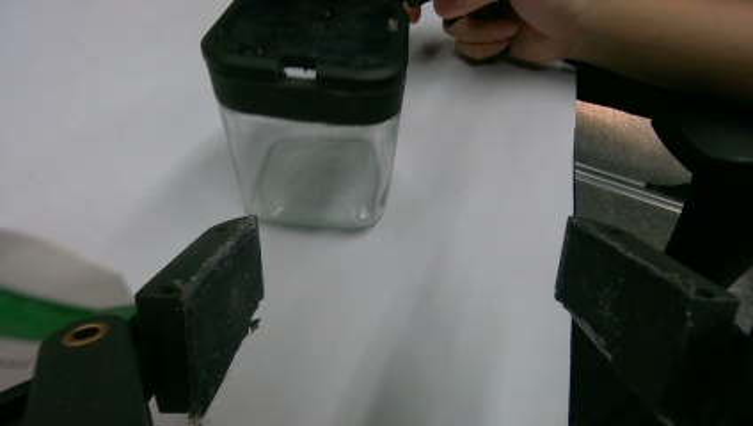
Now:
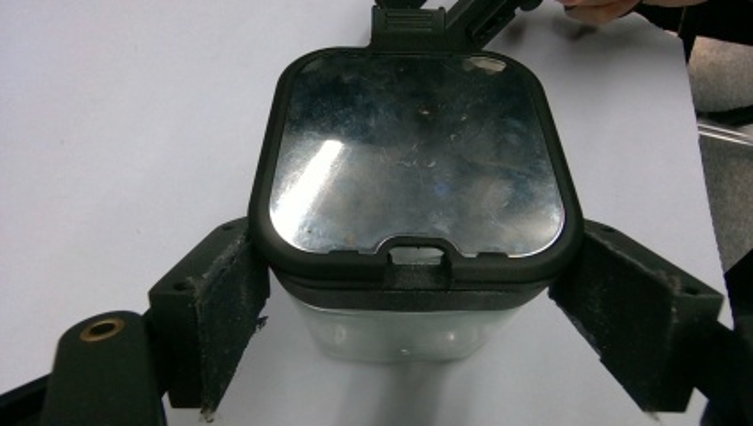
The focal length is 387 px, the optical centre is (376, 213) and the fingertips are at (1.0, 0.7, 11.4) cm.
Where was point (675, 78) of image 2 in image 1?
[561, 101]
